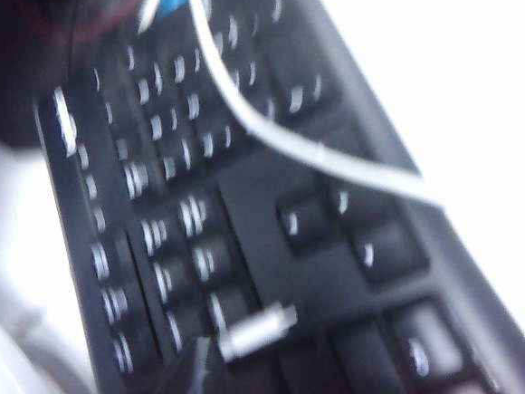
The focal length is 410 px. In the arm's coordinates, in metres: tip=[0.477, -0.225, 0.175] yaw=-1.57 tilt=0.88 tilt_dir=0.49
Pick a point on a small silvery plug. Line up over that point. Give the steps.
Small silvery plug: at (257, 330)
Spot straight below the gripper: (290, 324)
Gap right in the image ≈ -0.011 m
Gap up in the image ≈ -0.002 m
Image right, in the arm's axes = (cos(yaw), sin(yaw)) = (cos(-1.57), sin(-1.57)) = (0.001, -1.000)
Image up, in the arm's axes = (-sin(yaw), cos(yaw)) = (1.000, 0.001)
Move = gap right · image right + gap up · image up = -0.011 · (0.001, -1.000) + (-0.002) · (1.000, 0.001) = (-0.002, 0.011) m
New position = tip + move = (0.477, -0.225) + (-0.002, 0.011) = (0.475, -0.214) m
Length of the move = √((-0.002)² + 0.011²) = 0.011 m
Lined up before moving (within 0.02 m)? 0.011 < 0.02, so yes
